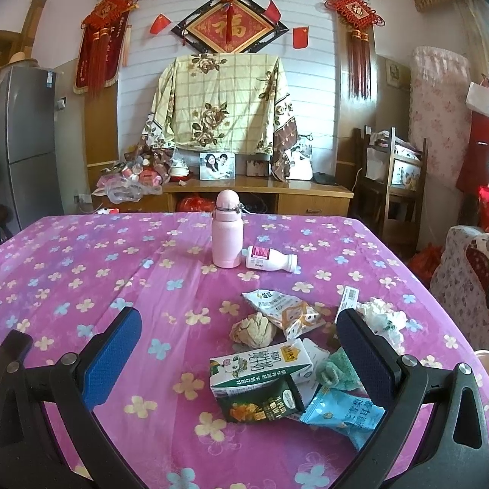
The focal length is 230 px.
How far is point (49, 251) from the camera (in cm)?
55.8
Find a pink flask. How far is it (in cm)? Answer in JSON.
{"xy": [228, 235], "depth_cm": 48.3}
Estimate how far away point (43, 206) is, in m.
1.267
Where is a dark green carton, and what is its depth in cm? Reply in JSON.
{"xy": [261, 403], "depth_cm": 20.8}
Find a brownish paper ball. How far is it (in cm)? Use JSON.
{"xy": [254, 330], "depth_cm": 30.9}
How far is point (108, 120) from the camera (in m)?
1.465
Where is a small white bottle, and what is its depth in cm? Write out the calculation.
Pixel: (271, 258)
Endpoints: (245, 256), (297, 263)
Size in the image = √((297 - 245)² + (263 - 256)²) = 52 px
Actual size ≈ 11.2 cm
Distance = focal length · actual size / size in the image = 230 · 11.2 / 52 = 49.5 cm
